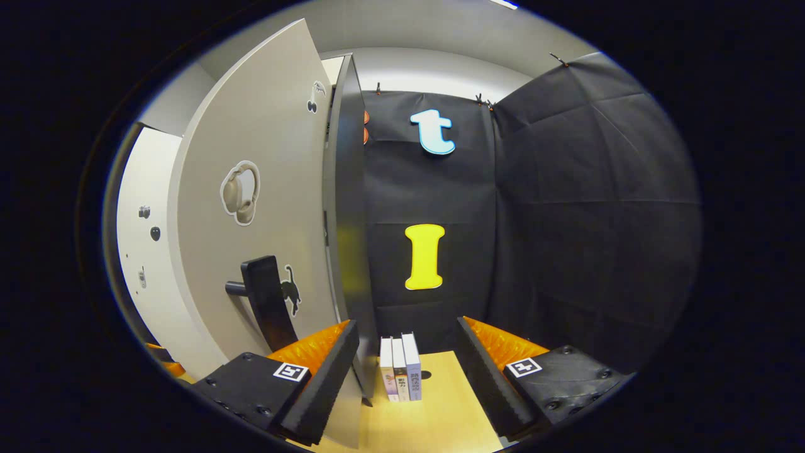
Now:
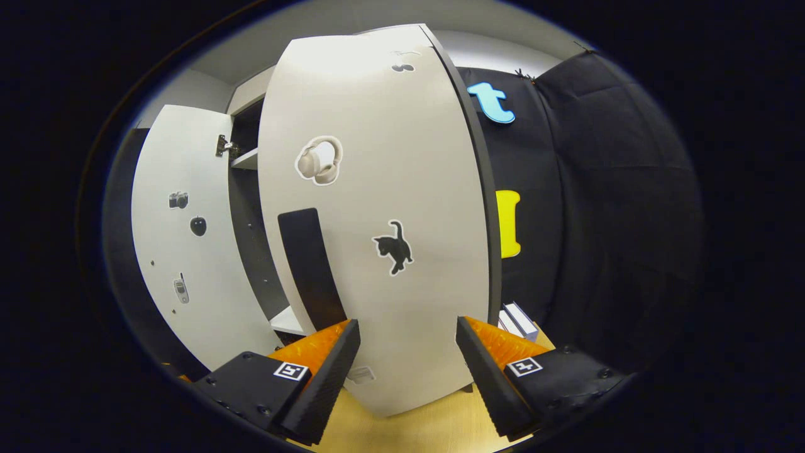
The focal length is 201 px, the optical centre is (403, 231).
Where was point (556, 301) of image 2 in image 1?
hidden
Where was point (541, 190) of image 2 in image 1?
[469, 225]
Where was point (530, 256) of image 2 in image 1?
[452, 289]
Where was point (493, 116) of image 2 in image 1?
[430, 146]
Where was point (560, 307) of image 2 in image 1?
hidden
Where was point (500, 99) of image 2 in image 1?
[444, 128]
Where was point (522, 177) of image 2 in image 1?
[450, 211]
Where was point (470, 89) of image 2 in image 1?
[413, 117]
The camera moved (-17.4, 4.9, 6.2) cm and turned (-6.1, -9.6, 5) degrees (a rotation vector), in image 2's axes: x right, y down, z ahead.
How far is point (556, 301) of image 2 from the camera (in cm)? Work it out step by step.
Same point in image 1: hidden, so can't triangulate
Depth by eye ≈ 73.1 cm
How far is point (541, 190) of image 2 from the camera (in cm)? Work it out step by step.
Same point in image 1: (469, 225)
Lens distortion: too large to triangulate
Depth by eye ≈ 68.2 cm
